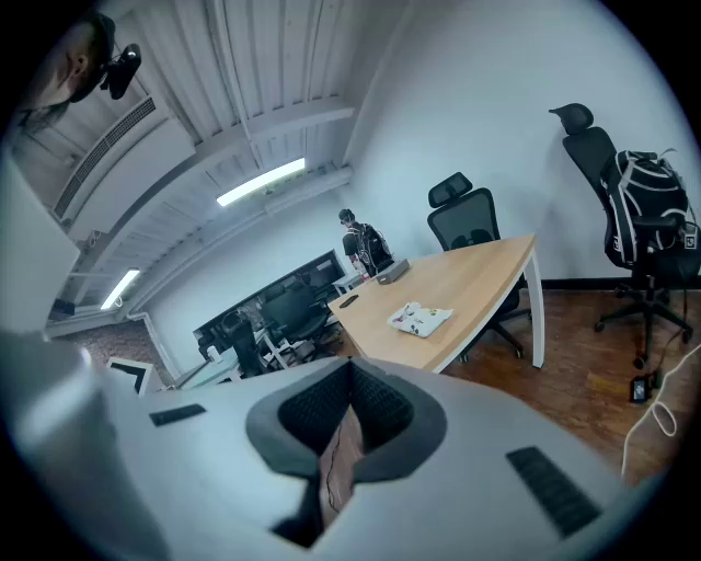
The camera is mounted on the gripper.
[request] Tell me how far into the scene the point at (444, 357) sits, measured from the camera.
[reply] 0.31 m
[request] Quick check: how far is the pack at (418, 319) from the point at (444, 357)?
[reply] 0.11 m
[request] Next, the distance between the point at (311, 315) and the point at (399, 195).
[reply] 2.15 m
[request] What depth does the camera see the point at (311, 315) at?
[reply] 2.39 m
